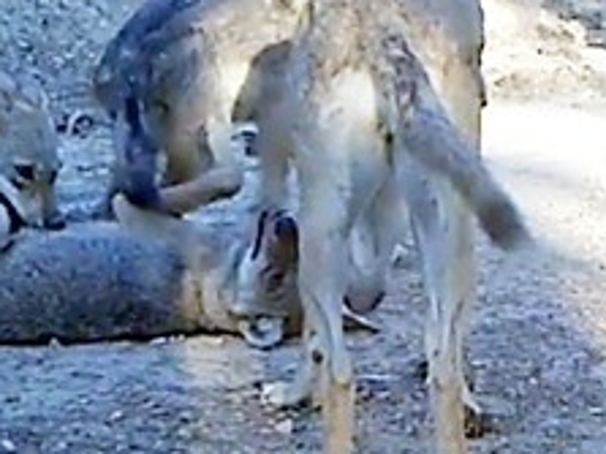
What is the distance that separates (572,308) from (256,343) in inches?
50.1

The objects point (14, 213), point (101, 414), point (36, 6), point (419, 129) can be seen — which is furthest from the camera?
point (36, 6)

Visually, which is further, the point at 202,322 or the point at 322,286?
the point at 202,322

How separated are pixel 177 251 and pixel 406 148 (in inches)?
112

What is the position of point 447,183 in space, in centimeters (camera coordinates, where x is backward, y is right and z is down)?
(-593, 39, -12)

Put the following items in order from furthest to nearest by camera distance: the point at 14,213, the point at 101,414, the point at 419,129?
the point at 14,213
the point at 101,414
the point at 419,129

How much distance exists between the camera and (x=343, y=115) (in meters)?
6.11

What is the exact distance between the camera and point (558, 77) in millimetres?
15056

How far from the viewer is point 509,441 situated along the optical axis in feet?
23.0

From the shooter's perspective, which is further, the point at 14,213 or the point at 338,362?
the point at 14,213

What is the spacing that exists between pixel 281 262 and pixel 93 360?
2.77 feet

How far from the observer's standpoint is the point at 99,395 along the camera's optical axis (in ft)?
24.6

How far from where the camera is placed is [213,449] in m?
6.95

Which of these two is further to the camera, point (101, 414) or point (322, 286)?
point (101, 414)

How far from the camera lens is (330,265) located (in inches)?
241

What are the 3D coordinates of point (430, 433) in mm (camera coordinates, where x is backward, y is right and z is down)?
(-7034, 406, 657)

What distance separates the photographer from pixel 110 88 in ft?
33.1

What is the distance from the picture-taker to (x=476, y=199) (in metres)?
5.78

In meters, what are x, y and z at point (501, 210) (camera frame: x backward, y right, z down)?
(-5.69, 0.51, -0.04)

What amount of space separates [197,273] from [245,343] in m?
0.39

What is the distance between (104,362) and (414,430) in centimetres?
143

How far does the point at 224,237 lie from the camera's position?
348 inches

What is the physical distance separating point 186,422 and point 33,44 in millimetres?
7652
